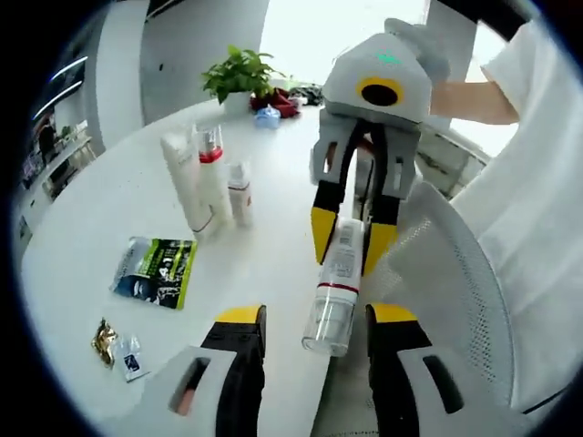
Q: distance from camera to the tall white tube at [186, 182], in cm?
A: 19
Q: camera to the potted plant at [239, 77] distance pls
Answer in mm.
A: 589
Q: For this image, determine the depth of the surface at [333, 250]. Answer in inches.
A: 6
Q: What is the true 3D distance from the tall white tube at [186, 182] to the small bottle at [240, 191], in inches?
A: 3
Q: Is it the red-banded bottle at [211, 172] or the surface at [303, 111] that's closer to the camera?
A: red-banded bottle at [211, 172]
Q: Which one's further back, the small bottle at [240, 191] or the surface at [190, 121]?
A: surface at [190, 121]
